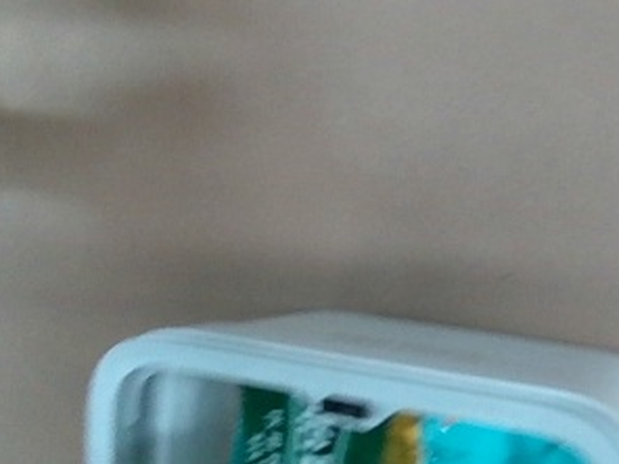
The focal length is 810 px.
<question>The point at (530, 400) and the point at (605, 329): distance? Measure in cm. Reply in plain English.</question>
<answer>Somewhere around 12.3 centimetres.</answer>
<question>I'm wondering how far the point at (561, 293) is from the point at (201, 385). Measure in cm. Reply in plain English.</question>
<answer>It comes to 13.2 centimetres.</answer>
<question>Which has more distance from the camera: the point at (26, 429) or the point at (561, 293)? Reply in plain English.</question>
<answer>The point at (26, 429) is more distant.</answer>
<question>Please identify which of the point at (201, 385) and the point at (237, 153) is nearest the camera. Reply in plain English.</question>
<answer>The point at (201, 385) is nearer the lens.</answer>
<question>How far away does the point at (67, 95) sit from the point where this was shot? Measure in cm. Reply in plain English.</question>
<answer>38.5 centimetres.</answer>
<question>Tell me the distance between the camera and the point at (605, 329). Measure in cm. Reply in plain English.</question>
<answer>Depth: 27.7 centimetres.</answer>
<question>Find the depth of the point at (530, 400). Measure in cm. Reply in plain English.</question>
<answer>Roughly 16.9 centimetres from the viewpoint.</answer>
